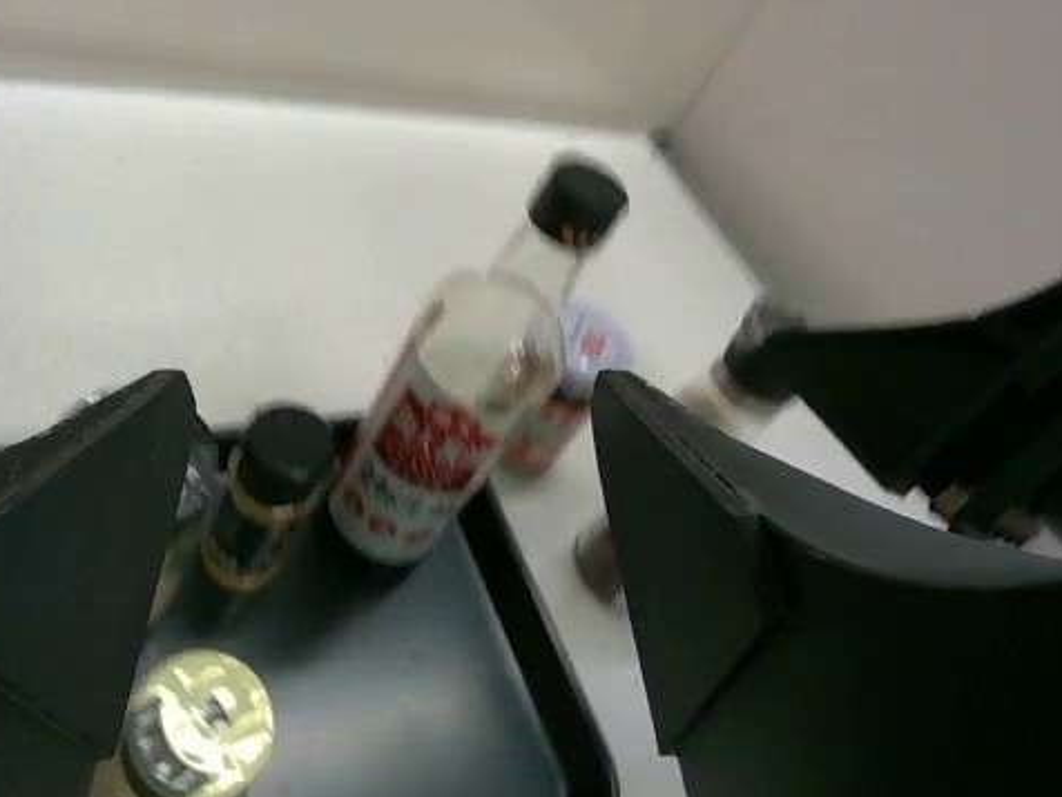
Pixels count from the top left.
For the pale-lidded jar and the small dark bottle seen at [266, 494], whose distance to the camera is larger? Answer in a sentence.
That would be the small dark bottle.
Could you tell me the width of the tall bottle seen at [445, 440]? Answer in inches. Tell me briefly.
2.4 inches or so.
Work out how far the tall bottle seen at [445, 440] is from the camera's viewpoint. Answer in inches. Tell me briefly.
Approximately 14.4 inches.
